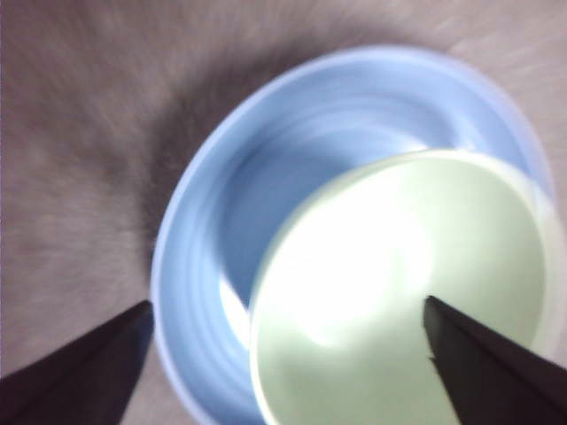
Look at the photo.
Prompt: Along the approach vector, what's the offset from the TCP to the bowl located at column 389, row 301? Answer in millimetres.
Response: 81 millimetres.

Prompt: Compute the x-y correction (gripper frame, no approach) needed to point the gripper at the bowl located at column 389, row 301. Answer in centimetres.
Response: 5.2 centimetres to the right, 4.9 centimetres down.

